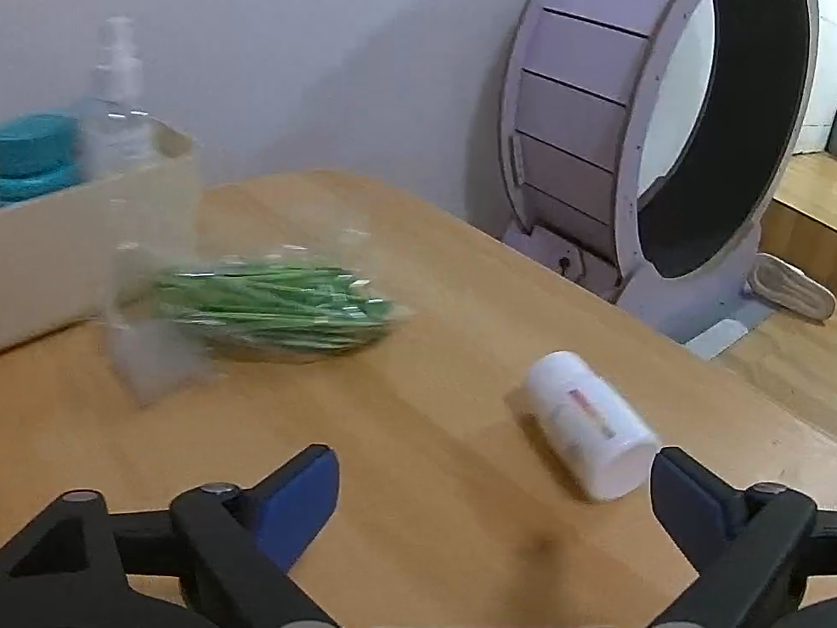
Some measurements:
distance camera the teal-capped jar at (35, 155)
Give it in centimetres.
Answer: 23 centimetres
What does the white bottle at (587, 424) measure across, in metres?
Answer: 0.03 metres
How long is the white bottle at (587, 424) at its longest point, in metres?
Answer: 0.06 metres
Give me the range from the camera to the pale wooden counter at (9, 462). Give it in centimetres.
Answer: 19 centimetres
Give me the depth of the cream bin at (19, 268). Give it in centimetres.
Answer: 22 centimetres
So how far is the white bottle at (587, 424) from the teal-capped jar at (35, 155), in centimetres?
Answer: 27 centimetres
